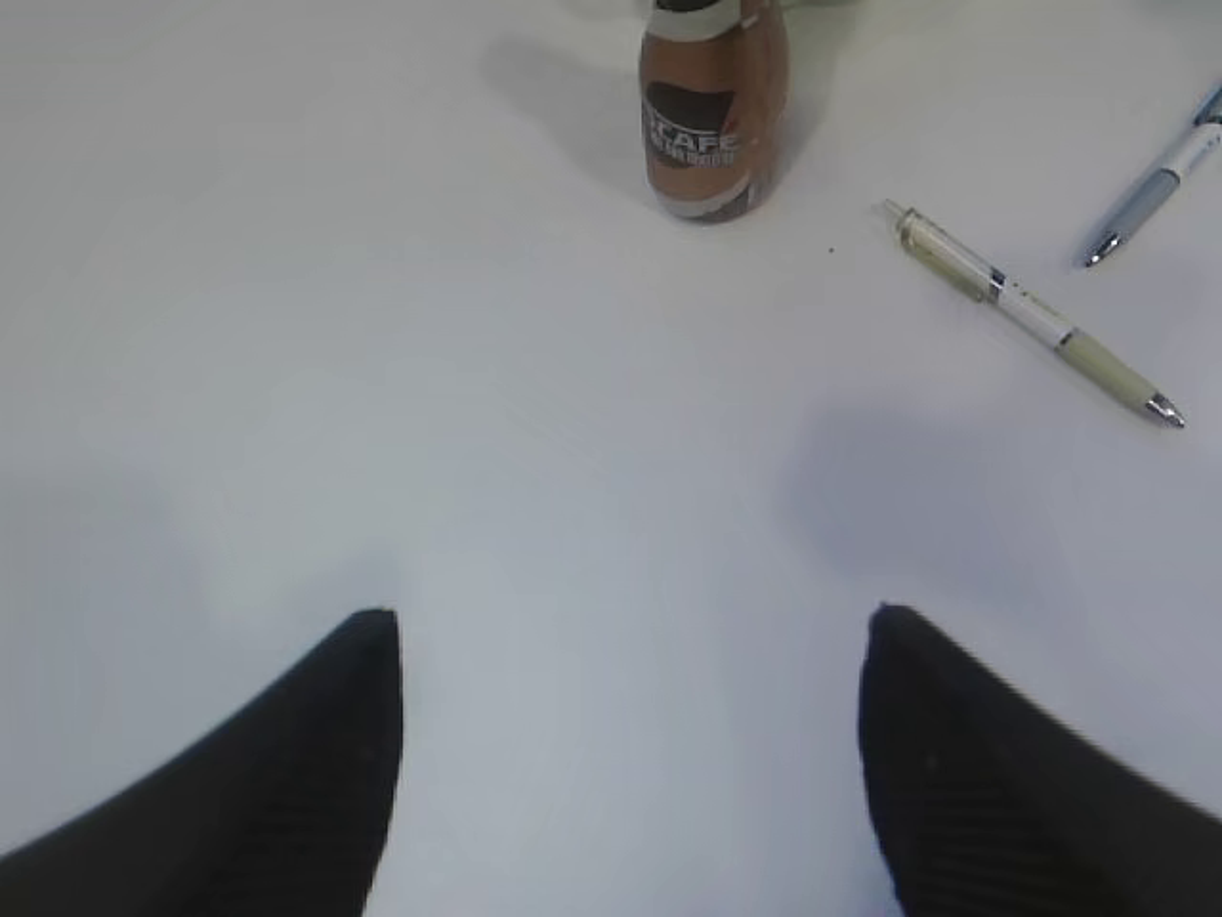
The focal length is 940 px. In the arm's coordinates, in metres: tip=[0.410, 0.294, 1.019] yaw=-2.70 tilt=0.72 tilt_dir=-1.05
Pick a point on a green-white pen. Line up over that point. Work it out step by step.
Green-white pen: at (923, 237)
Going straight down, the gripper lands at: (667, 739)
Error right in the image ~ 0.112 m
Error up in the image ~ 0.205 m
Image right, in the arm's axes = (cos(yaw), sin(yaw)) = (cos(-2.70), sin(-2.70)) = (-0.904, -0.427)
Image up, in the arm's axes = (-sin(yaw), cos(yaw)) = (0.427, -0.904)
Move = error right * image right + error up * image up = 0.112 * (-0.904, -0.427) + 0.205 * (0.427, -0.904) = (-0.014, -0.233) m
New position = tip + move = (0.410, 0.294) + (-0.014, -0.233) = (0.396, 0.061) m
Length of the move = sqrt((-0.014)**2 + (-0.233)**2) = 0.233 m
Lined up already (within 0.02 m)? 0.233 >= 0.02, so no
